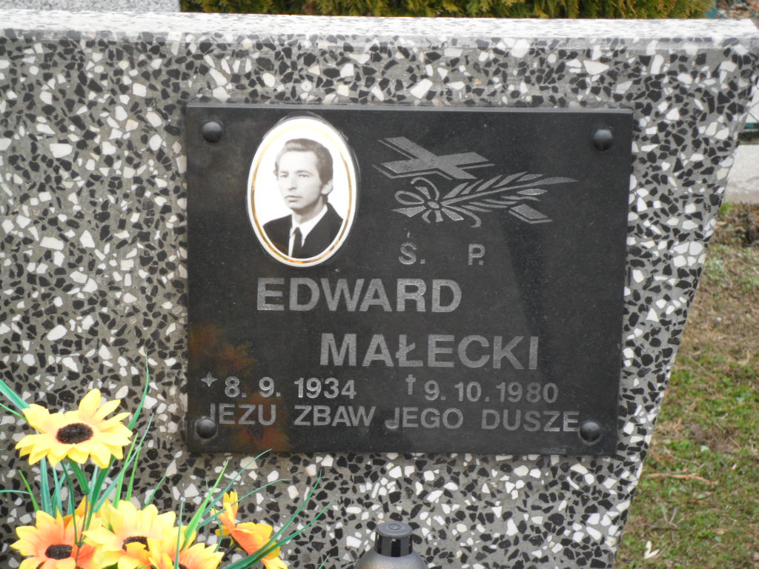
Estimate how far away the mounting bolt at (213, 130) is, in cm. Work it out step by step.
Edge pixels: (212, 120), (212, 143)
Physical size ≈ 2.2 cm
Size in pixels = 143 - 120 = 23 px
Focal length ≈ 2370 px
Depth = focal length · physical size / size in pixels = 2370 · 2.2 / 23 = 226.7 cm
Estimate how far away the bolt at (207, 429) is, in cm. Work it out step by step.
Edge pixels: (194, 428), (217, 428)
Physical size ≈ 2.3 cm
Size in pixels = 217 - 194 = 23 px
Depth = focal length · physical size / size in pixels = 2370 · 2.3 / 23 = 237.0 cm
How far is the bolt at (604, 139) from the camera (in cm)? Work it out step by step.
Edge pixels: (603, 128), (603, 150)
Physical size ≈ 2.2 cm
Size in pixels = 150 - 128 = 22 px
Depth = focal length · physical size / size in pixels = 2370 · 2.2 / 22 = 237.0 cm
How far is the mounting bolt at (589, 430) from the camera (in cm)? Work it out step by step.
Edge pixels: (579, 431), (602, 431)
Physical size ≈ 2.3 cm
Size in pixels = 602 - 579 = 23 px
Depth = focal length · physical size / size in pixels = 2370 · 2.3 / 23 = 237.0 cm
